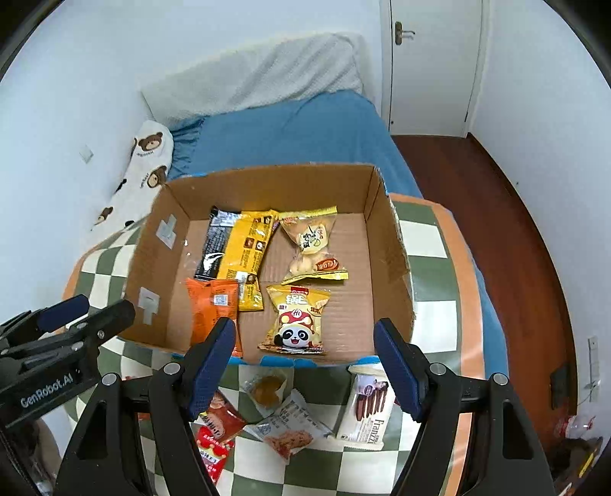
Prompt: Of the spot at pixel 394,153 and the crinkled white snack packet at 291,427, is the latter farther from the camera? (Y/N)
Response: N.

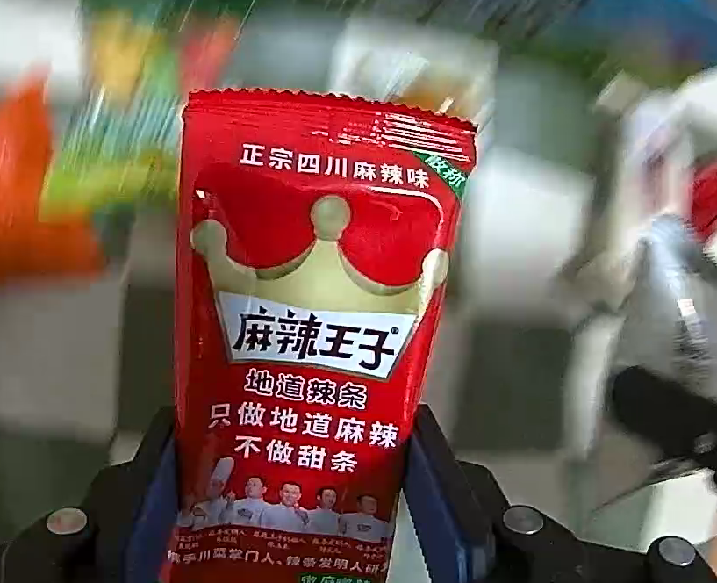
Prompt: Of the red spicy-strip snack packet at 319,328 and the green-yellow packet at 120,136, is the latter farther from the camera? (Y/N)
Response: Y.

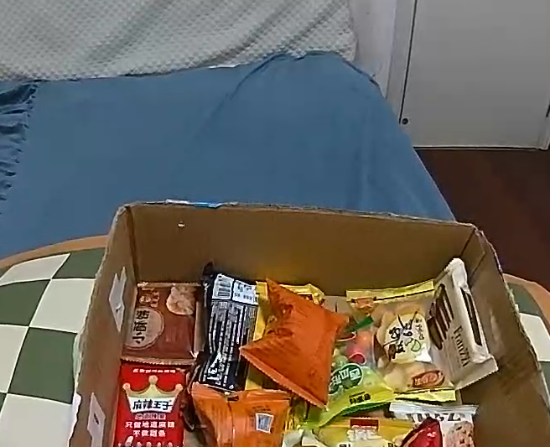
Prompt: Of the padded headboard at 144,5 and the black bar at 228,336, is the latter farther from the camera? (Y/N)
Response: N.

